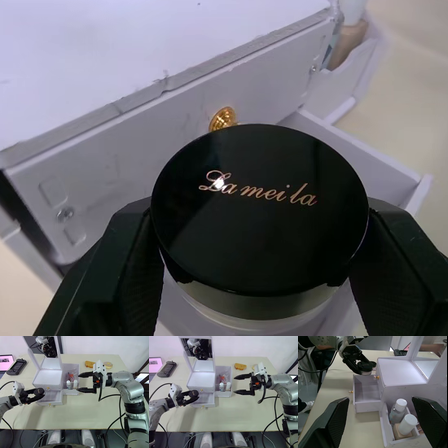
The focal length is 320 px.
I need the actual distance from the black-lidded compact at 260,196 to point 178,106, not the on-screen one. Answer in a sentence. I get 0.048 meters.
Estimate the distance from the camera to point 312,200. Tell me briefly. 0.077 meters or so.
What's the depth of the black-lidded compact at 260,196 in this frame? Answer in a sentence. The depth is 0.077 meters.
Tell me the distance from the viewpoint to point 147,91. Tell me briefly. Roughly 0.096 meters.
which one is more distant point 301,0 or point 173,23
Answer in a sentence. Point 301,0, it's more distant.
